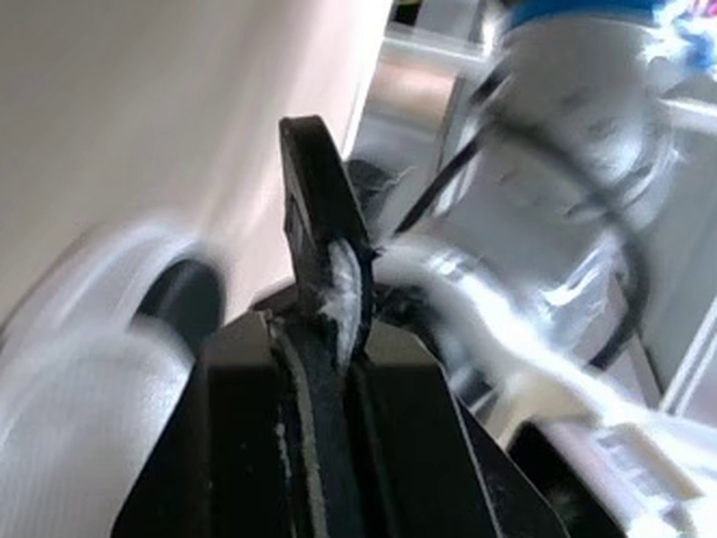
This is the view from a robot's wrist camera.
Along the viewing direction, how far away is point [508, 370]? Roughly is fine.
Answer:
21 cm
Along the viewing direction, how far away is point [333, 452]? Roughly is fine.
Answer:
7 cm
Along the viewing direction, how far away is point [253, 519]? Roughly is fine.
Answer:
6 cm
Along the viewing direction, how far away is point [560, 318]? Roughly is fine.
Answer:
25 cm
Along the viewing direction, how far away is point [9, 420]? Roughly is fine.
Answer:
13 cm
